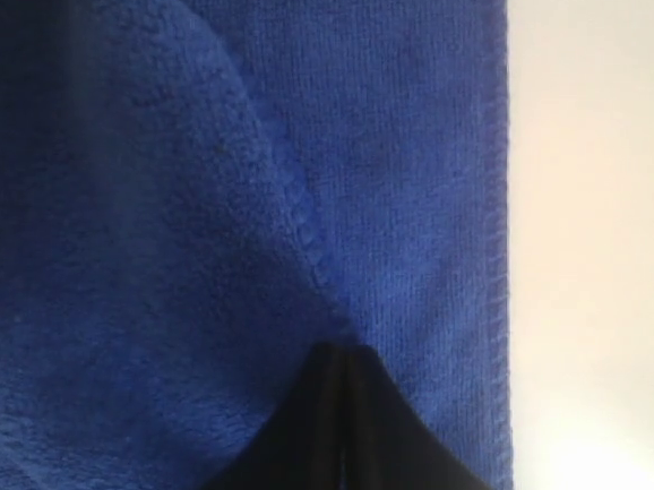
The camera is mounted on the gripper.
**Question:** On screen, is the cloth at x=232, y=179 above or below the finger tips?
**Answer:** above

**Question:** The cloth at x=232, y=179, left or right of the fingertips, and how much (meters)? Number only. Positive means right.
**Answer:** -0.020

